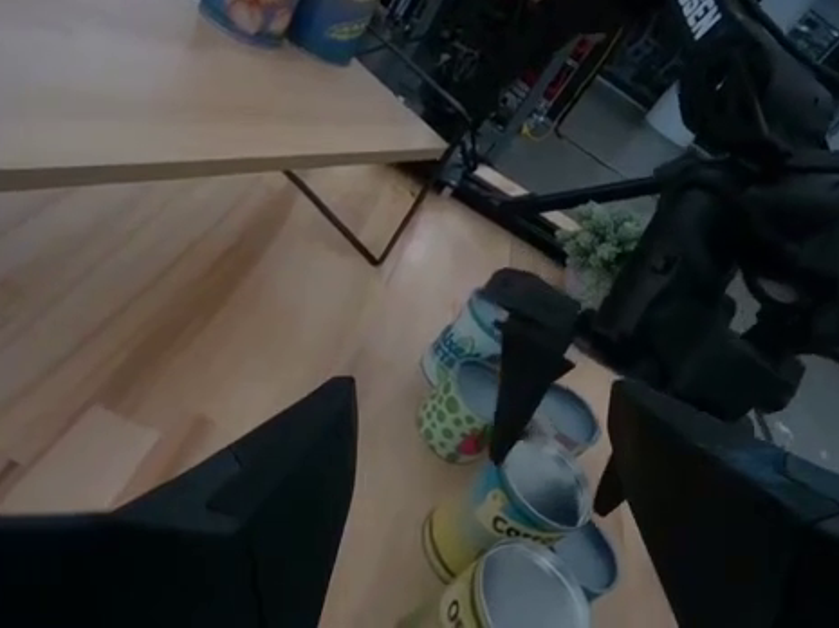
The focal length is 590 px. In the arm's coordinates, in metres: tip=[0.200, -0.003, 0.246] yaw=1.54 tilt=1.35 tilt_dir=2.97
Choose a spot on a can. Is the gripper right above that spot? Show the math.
Can: at (527, 500)
Where the gripper would land: below the picture
Error right in the picture ~ 0.140 m
Error up in the picture ~ 0.133 m
Picture right, in the arm's axes = (cos(yaw), sin(yaw)) = (cos(1.54), sin(1.54)) = (0.031, 1.000)
Picture up, in the arm's axes = (-sin(yaw), cos(yaw)) = (-1.000, 0.031)
Move = error right * picture right + error up * picture up = 0.140 * (0.031, 1.000) + 0.133 * (-1.000, 0.031) = (-0.129, 0.144) m
New position = tip + move = (0.200, -0.003) + (-0.129, 0.144) = (0.071, 0.141) m
Length of the move = sqrt((-0.129)**2 + 0.144**2) = 0.193 m
Lined up (within 0.02 m)? 0.193 >= 0.02, so no
